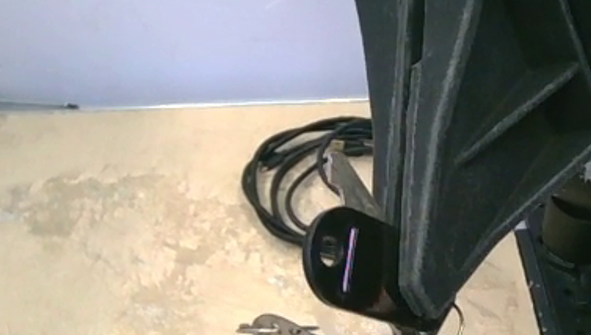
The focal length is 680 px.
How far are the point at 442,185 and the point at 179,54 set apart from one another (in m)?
0.659

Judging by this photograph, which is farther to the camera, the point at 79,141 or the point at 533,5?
the point at 79,141

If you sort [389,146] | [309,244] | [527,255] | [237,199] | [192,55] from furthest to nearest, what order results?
[192,55] > [237,199] > [527,255] > [389,146] > [309,244]

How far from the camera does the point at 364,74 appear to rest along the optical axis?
783mm

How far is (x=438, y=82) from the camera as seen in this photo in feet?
0.514

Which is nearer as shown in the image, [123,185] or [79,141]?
[123,185]

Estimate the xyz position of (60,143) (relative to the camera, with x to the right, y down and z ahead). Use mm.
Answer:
(-224, -21, 729)

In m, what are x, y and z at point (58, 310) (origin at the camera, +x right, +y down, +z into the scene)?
(-0.180, 0.113, 0.562)

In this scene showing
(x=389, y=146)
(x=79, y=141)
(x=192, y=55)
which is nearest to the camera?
(x=389, y=146)

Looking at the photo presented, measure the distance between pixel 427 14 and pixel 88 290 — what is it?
474mm

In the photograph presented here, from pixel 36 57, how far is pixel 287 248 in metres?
0.384

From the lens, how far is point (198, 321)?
1.759 ft

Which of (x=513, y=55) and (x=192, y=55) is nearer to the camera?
(x=513, y=55)

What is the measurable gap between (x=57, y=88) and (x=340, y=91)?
31.1 cm

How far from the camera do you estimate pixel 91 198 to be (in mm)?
660

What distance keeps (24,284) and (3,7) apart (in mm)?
316

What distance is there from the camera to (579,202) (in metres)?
0.445

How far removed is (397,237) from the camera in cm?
15.3

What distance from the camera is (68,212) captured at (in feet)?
2.133

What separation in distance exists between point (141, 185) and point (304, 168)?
0.150m

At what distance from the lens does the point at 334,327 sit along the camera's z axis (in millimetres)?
515

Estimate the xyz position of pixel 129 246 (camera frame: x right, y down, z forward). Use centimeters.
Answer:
(-13.6, 6.9, 60.7)

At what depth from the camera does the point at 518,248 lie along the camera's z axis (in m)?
0.555
